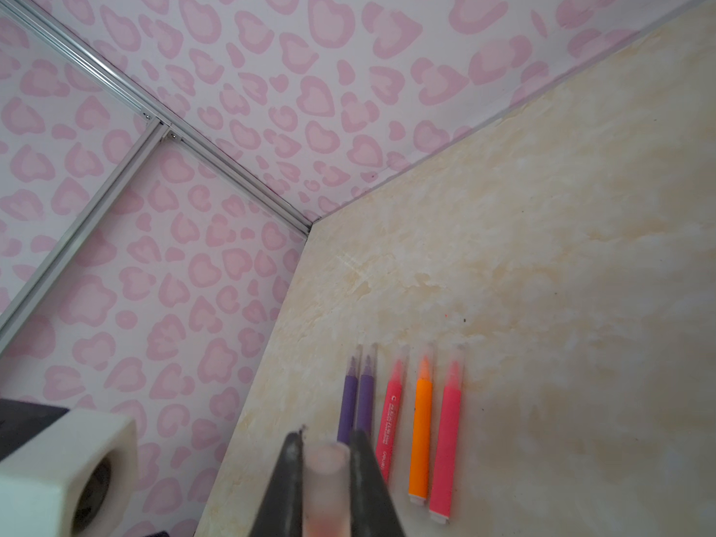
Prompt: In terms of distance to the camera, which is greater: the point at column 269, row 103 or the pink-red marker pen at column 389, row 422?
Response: The point at column 269, row 103 is more distant.

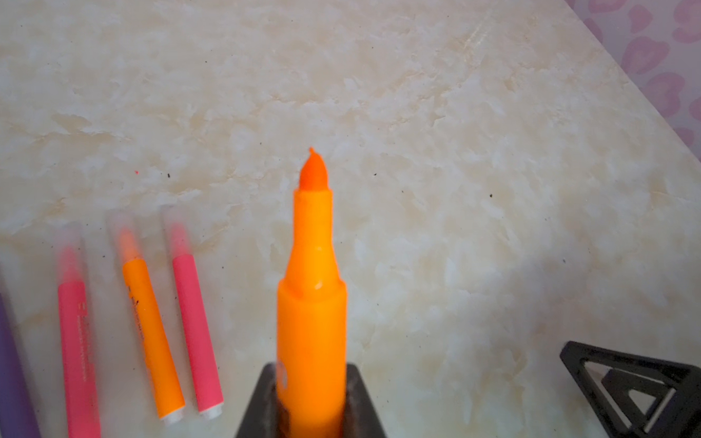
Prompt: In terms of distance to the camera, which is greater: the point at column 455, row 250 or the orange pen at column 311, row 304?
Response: The point at column 455, row 250 is more distant.

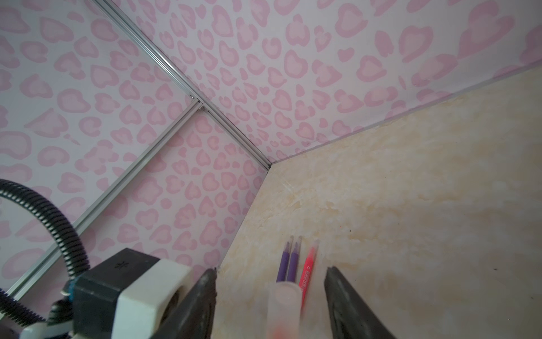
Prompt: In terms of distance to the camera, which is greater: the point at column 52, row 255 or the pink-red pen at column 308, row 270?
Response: The point at column 52, row 255 is more distant.

